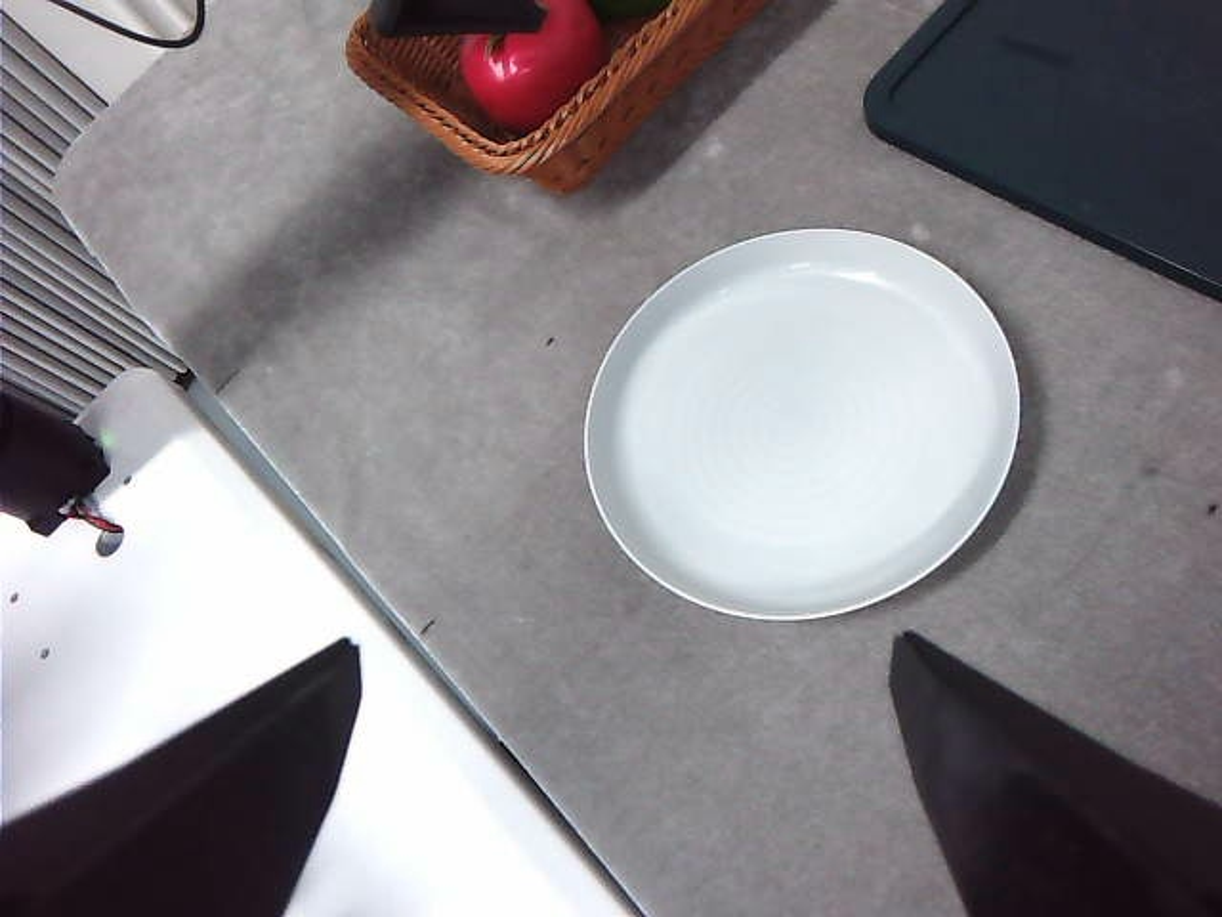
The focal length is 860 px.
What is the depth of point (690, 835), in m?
0.335
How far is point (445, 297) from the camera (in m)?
0.492
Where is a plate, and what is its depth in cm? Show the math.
Position in the image: (804, 409)
Edge pixels: (587, 424), (1018, 424)
Apparent span = 1018 - 587 = 431 px
Actual span ~ 18.5 cm
Distance = focal length * actual span / apparent span = 860 * 18.5 / 431 = 36.9 cm
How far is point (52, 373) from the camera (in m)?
1.517
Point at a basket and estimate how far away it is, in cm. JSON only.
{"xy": [562, 153], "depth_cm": 45.2}
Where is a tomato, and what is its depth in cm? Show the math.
Position in the image: (524, 75)
Edge pixels: (474, 95), (600, 35)
Apparent span = sqrt((600 - 474)**2 + (95 - 35)**2) = 140 px
Actual span ~ 7.8 cm
Distance = focal length * actual span / apparent span = 860 * 7.8 / 140 = 47.9 cm
